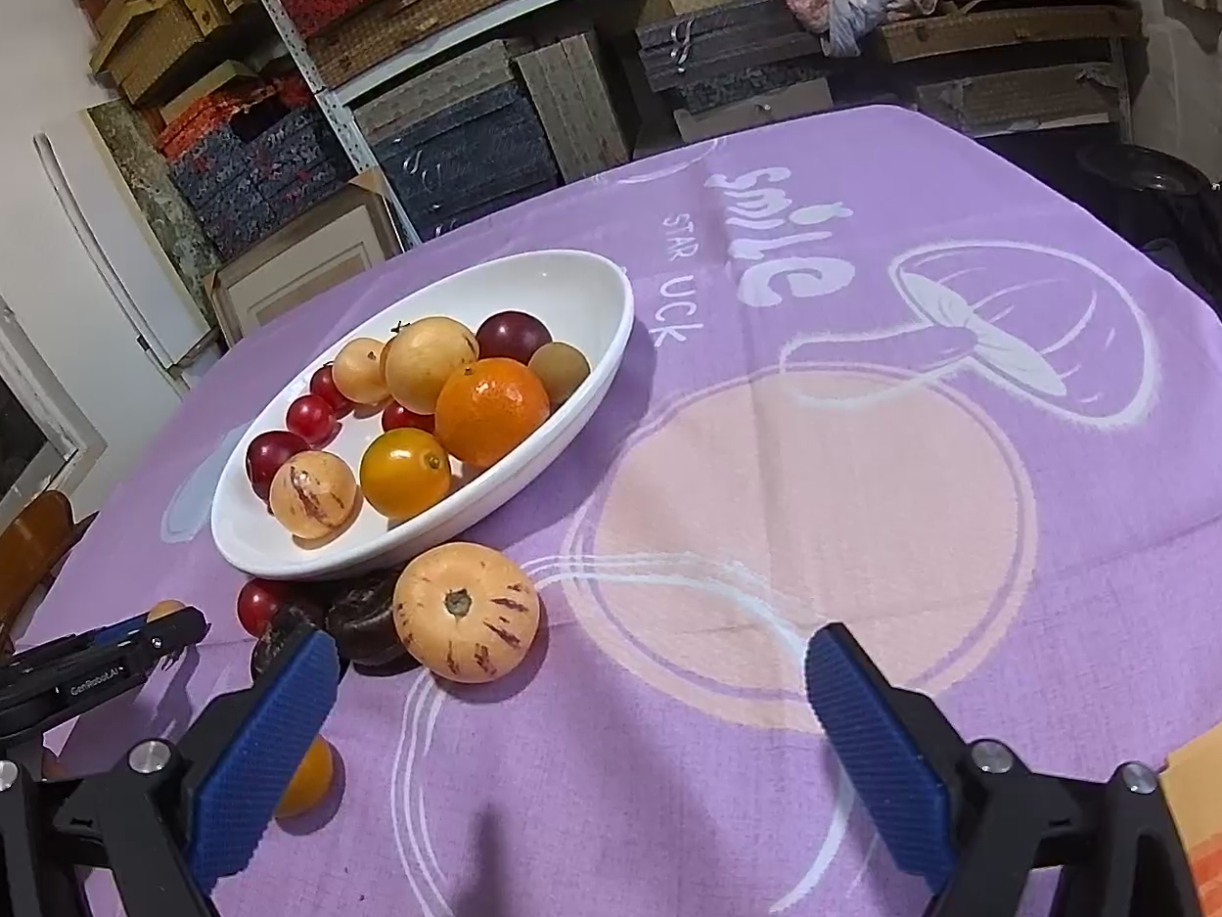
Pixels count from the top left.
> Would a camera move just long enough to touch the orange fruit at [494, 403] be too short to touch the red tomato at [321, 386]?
Yes.
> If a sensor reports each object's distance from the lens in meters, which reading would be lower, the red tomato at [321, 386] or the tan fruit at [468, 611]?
The tan fruit.
